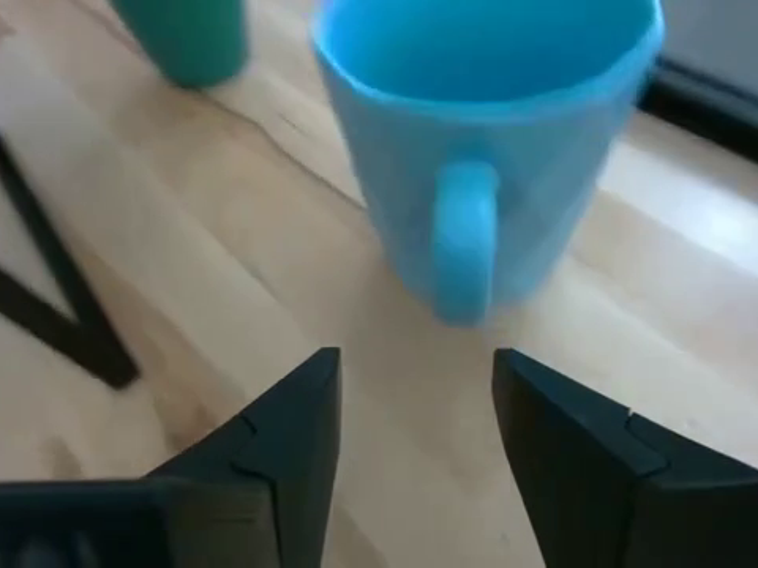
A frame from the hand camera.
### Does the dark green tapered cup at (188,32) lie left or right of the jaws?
left

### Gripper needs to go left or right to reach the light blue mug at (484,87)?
right

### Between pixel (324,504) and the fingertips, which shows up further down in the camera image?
pixel (324,504)

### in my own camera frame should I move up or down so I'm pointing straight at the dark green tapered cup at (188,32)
up

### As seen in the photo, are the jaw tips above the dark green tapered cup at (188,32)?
no

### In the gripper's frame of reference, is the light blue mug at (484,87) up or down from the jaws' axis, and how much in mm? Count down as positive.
-56

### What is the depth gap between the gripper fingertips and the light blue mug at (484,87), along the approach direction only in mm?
106

